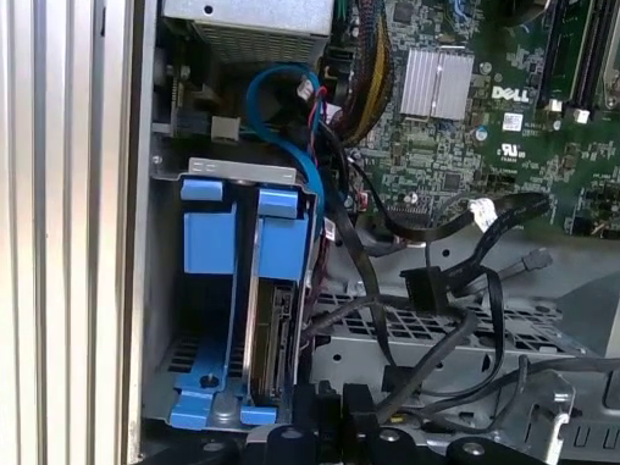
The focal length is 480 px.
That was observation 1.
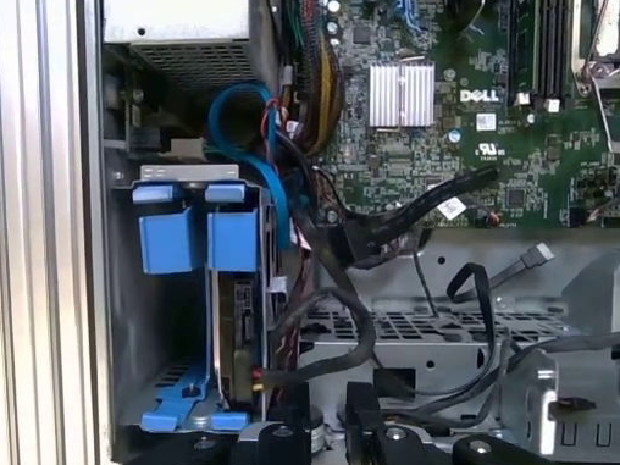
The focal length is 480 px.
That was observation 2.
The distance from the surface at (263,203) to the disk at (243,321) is 55mm.
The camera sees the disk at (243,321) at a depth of 220mm.
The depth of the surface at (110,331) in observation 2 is 212mm.
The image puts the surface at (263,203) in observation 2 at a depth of 220mm.
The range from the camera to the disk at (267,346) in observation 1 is 217mm.
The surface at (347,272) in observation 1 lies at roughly 363mm from the camera.
